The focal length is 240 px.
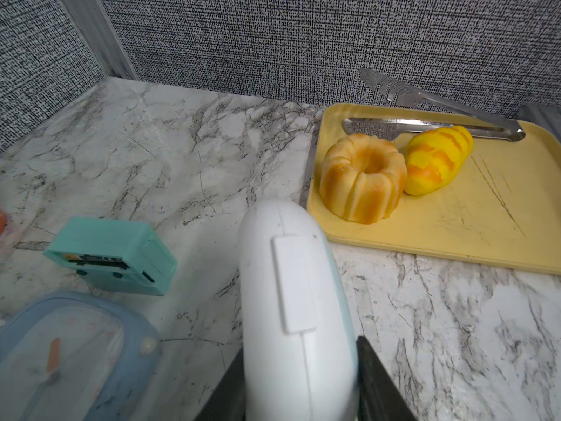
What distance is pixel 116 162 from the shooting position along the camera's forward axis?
0.295m

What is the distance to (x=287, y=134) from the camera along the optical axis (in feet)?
1.053

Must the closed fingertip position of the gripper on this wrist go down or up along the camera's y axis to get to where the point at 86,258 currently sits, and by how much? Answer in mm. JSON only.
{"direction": "up", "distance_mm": 21}

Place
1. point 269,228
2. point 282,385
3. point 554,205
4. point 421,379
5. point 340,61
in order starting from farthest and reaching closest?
point 340,61 > point 554,205 > point 421,379 > point 269,228 > point 282,385

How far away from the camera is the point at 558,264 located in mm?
196

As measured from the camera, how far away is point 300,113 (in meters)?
0.348

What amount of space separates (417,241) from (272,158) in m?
0.184

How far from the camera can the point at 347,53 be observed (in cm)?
36.6

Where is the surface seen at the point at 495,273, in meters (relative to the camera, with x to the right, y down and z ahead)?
(0.199, 0.055, 0.199)

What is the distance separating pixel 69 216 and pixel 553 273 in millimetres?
461

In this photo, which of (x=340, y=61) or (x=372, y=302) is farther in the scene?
(x=340, y=61)

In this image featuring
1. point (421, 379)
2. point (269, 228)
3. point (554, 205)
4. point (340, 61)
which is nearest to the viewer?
point (269, 228)

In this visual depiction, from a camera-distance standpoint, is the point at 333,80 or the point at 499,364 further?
the point at 333,80

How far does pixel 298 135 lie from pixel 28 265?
29.4 centimetres

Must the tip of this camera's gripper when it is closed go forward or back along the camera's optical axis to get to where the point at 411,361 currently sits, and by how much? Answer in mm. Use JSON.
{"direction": "forward", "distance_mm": 71}

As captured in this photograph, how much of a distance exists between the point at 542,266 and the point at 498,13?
1.011ft

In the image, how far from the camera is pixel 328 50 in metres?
0.369

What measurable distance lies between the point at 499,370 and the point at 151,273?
267 millimetres

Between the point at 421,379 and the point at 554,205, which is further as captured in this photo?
the point at 554,205

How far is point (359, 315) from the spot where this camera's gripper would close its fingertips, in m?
0.111

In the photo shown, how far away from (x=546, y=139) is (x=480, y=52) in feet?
0.477

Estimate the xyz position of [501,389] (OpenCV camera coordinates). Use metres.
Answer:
(0.158, 0.120, 0.151)

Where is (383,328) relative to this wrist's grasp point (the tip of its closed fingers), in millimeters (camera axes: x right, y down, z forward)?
(73, 36, 85)

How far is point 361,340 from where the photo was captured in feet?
0.284

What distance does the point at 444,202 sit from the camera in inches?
9.59

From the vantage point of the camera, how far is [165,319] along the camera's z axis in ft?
0.629

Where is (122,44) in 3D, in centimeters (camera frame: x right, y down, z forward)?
(-27.4, -27.2, 44.3)
